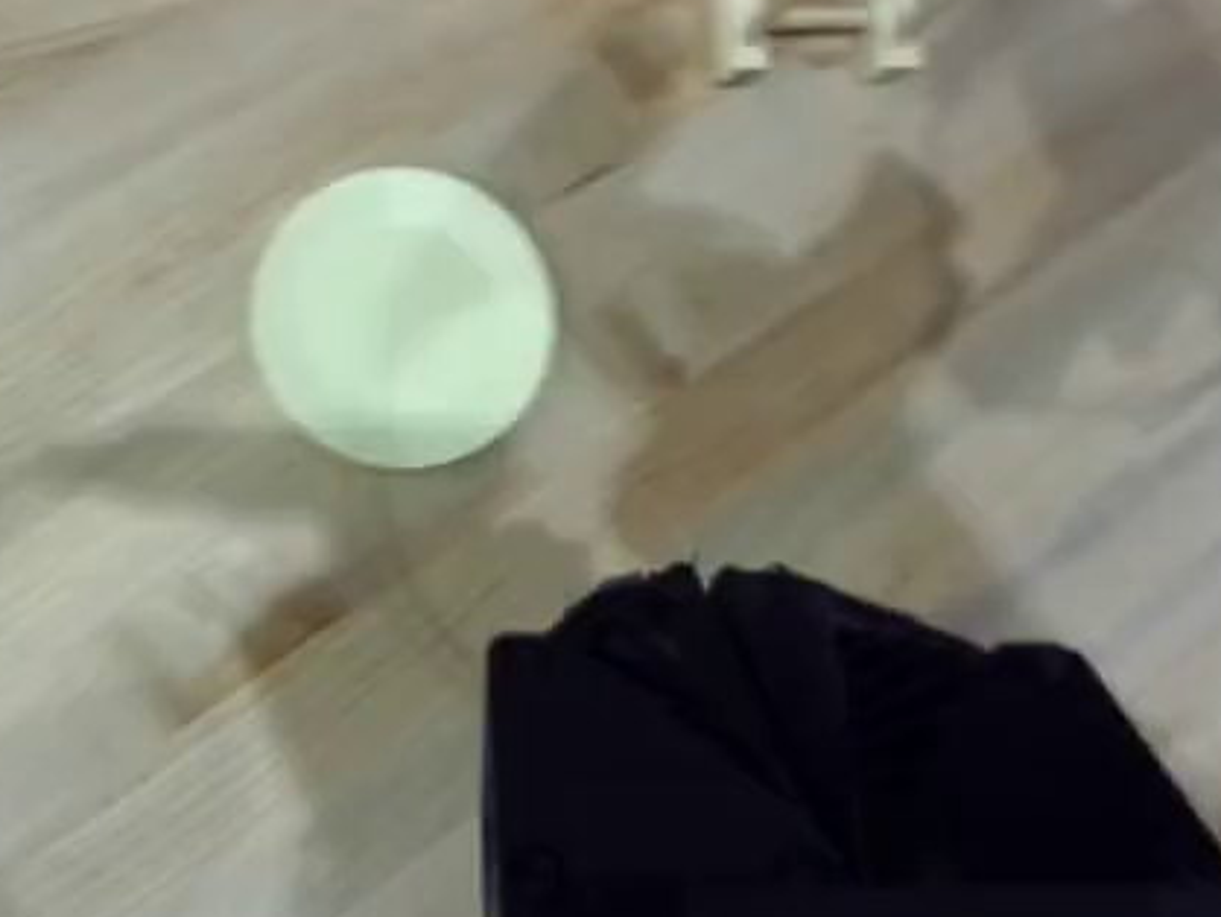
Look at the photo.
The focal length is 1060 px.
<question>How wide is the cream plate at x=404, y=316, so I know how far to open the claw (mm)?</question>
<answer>119 mm</answer>
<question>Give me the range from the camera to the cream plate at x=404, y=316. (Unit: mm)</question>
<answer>408 mm</answer>
